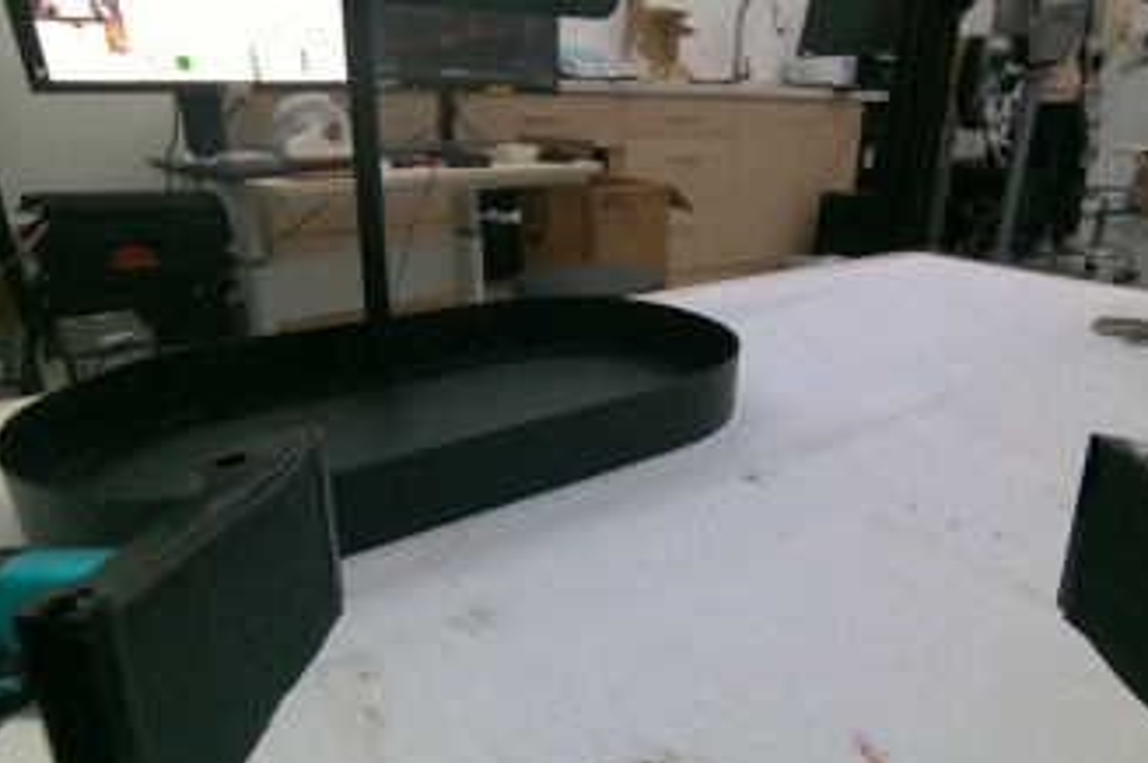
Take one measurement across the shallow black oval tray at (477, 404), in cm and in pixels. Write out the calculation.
True size: about 26.0 cm
Edge pixels: (7, 489), (734, 382)
Apparent size = sqrt((734 - 7)^2 + (489 - 382)^2) = 735 px
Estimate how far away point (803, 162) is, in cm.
337.2
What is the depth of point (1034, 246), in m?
3.781
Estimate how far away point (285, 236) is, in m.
1.869
